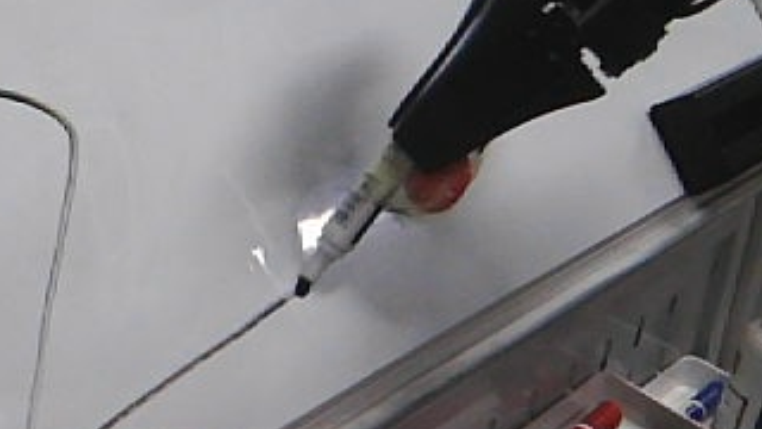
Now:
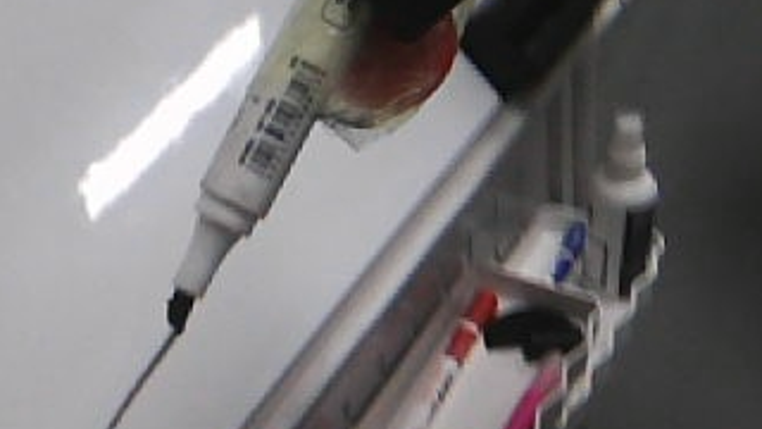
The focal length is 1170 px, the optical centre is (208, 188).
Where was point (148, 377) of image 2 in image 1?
[293, 298]
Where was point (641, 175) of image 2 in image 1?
out of view
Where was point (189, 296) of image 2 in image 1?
moved
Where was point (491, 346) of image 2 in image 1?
out of view
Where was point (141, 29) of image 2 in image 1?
[370, 3]
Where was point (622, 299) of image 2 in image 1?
out of view
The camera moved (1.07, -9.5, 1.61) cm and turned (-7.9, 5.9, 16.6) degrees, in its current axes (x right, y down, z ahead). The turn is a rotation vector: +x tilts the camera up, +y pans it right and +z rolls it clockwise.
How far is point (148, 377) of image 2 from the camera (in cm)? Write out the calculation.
In image 1: (293, 298)
Lens distortion: small
Without the rotation = (293, 298) rotated by (7.9, -5.9, -16.6) degrees = (178, 127)
Parallax in y = 127 − 377 = -250 px
Pixels from centre = 127 − 188 = -61 px
Depth = (focal length × move down − pixels from centre × move ahead) ÷ parallax = (1170 × (-9.5) − (-61) × 1.61) ÷ (-250) = (-11115 − (-98.21)) ÷ (-250) = -11016.79 ÷ (-250) = 44.1 cm
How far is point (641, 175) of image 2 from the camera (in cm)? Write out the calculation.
In image 1: out of view, so can't triangulate
Estimated depth ≈ 72.1 cm
